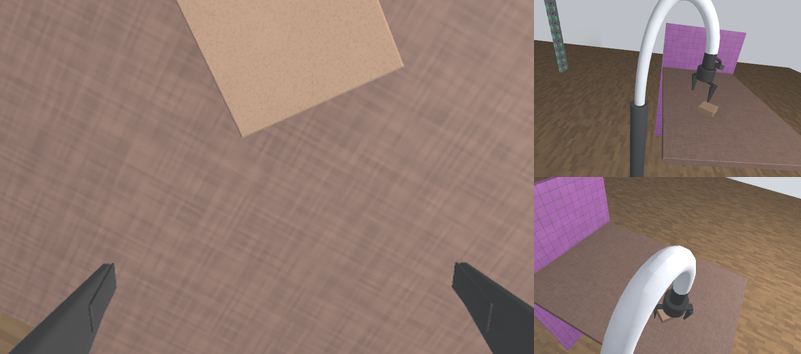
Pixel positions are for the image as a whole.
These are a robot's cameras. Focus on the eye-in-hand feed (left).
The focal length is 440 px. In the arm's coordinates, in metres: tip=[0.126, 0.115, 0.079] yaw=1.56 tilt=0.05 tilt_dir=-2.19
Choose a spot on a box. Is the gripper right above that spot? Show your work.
Box: pixel (287, 19)
Going straight down, the gripper lands at: (278, 171)
Gap right in the image ≈ 0.003 m
Gap up in the image ≈ 0.081 m
Image right, in the arm's axes = (cos(yaw), sin(yaw)) = (cos(1.56), sin(1.56)) = (0.011, 1.000)
Image up, in the arm's axes = (-sin(yaw), cos(yaw)) = (-1.000, 0.011)
Move = gap right · image right + gap up · image up = 0.003 · (0.011, 1.000) + 0.081 · (-1.000, 0.011) = (-0.081, 0.004) m
Target = tip + move = (0.126, 0.115) + (-0.081, 0.004) = (0.045, 0.119) m
Distance to move = √((-0.081)² + 0.004²) = 0.081 m
Lined up (within 0.02 m)? 0.081 ≥ 0.02, so no
